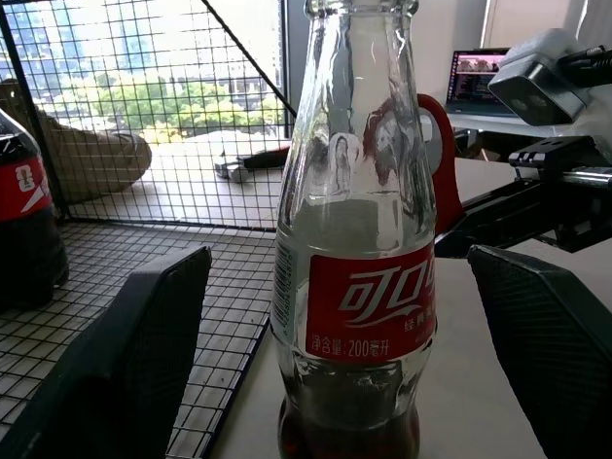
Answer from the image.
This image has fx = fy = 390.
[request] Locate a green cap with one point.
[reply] not in view
[request] Is point (x=552, y=46) located more distant from the camera compared to point (x=585, y=315)? Yes or no?
[reply] yes
[request] Give a pixel on a bottle, and its distance along the optical axis in cm.
[reply] (x=353, y=251), 11 cm
[request] What's the straight distance from point (x=407, y=362) over to point (x=381, y=50)? (in cm) No need to be exact.
[reply] about 9 cm
